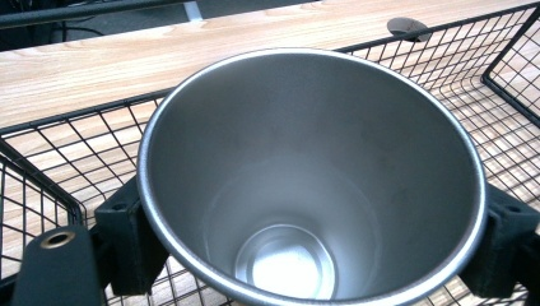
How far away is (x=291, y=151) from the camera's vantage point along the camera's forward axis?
0.114 metres

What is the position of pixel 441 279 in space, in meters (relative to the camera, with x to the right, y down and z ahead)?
(0.028, 0.021, 0.045)

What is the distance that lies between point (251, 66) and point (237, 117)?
1.9cm

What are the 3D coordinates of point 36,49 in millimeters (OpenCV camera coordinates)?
(-221, -99, 261)

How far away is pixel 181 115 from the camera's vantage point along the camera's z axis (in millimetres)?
77

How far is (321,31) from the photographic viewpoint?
300 mm

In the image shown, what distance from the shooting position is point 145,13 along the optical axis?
1.443m

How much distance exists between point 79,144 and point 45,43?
1348mm

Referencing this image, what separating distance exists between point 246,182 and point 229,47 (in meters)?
0.199

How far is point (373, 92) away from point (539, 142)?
9.31 inches

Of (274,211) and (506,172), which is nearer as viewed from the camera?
(274,211)

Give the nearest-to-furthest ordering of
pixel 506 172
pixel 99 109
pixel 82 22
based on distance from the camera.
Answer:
pixel 99 109 < pixel 506 172 < pixel 82 22

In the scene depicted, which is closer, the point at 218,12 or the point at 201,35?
the point at 201,35

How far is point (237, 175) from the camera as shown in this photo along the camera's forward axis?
0.112 m

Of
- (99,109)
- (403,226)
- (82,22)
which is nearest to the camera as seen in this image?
(403,226)

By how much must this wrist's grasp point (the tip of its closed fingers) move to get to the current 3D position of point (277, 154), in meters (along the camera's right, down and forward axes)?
(-0.007, -0.006, 0.003)

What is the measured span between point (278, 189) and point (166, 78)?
6.86 inches

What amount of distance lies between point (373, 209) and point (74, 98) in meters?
0.246

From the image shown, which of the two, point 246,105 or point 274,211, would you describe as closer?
point 246,105

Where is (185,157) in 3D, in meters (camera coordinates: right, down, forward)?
(-0.025, 0.001, 0.083)

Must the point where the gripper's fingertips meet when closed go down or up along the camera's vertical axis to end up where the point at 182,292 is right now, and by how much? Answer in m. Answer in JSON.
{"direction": "down", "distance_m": 0.071}

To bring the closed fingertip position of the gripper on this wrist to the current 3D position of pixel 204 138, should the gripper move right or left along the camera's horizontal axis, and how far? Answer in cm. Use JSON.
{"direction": "left", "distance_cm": 3.2}

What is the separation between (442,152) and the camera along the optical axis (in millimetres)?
72

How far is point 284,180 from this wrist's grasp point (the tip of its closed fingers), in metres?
0.015

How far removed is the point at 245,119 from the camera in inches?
3.91

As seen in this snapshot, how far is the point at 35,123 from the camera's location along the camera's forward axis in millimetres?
119

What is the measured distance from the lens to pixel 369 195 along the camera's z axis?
10.2 centimetres
